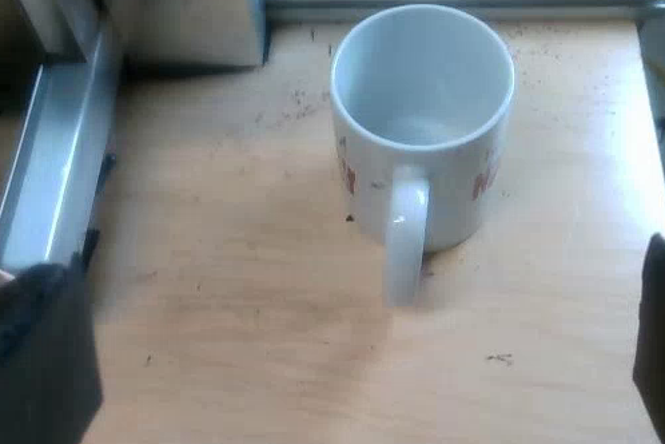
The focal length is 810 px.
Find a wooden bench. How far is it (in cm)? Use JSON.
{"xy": [231, 320], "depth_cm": 39.7}
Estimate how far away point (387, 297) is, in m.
0.365
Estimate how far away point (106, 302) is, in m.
0.405
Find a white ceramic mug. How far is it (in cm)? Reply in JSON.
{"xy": [425, 78], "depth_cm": 41.0}
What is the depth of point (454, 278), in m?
0.403
